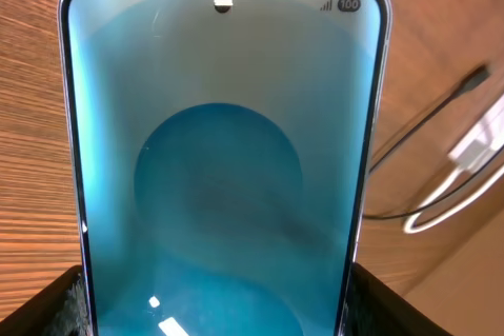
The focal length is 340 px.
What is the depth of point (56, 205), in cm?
17.9
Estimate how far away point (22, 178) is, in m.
0.160
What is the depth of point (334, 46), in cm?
7.2
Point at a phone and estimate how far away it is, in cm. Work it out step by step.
Location: (222, 65)
Endpoints: (73, 163), (366, 163)
Span in pixels = 366 - 73 = 293 px
Actual span ~ 7.0 cm
Distance = focal length * actual span / span in pixels = 340 * 7.0 / 293 = 8.1 cm
